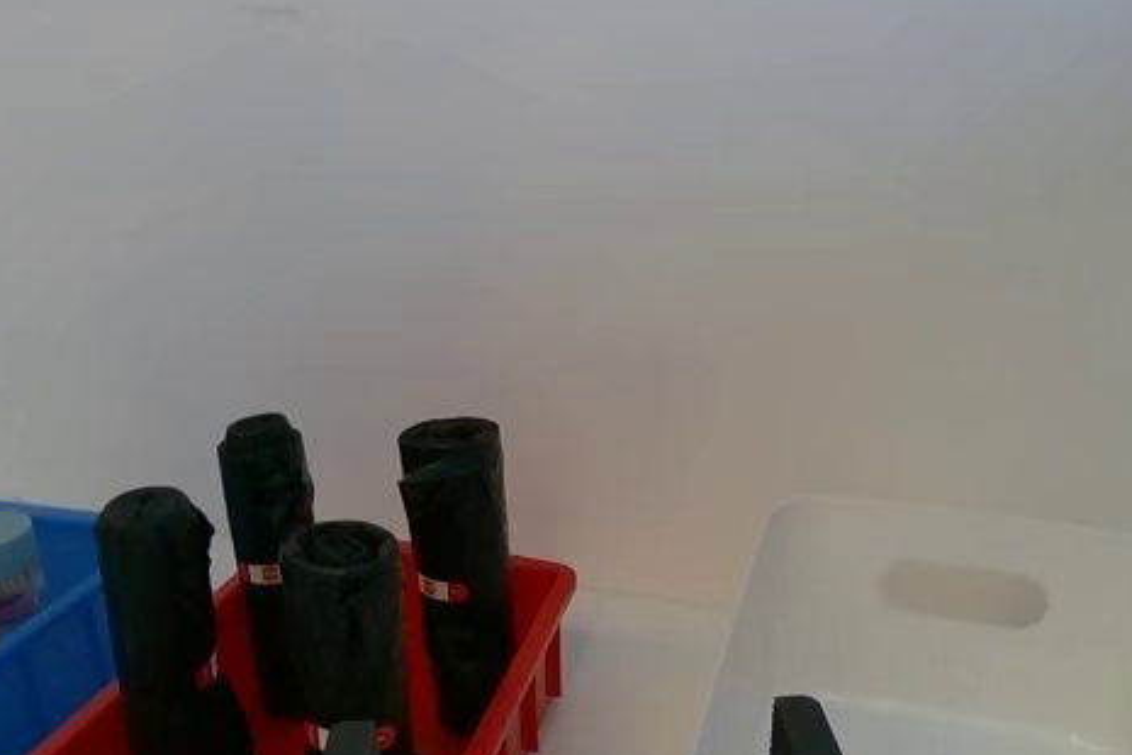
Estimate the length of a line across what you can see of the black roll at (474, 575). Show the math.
True span ≈ 4.3 cm
Edge pixels: (418, 579), (508, 573)
Span in pixels = √((508 − 418)² + (579 − 573)²) = 90 px
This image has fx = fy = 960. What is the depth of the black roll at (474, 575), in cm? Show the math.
Distance from the camera = focal length × true span / span in pixels = 960 × 4.3 / 90 = 45.9 cm
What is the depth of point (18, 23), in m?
0.588
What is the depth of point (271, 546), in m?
0.461
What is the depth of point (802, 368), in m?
0.531
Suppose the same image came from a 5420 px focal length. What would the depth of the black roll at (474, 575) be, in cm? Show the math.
Distance from the camera = focal length × true span / span in pixels = 5420 × 4.3 / 90 = 259.0 cm
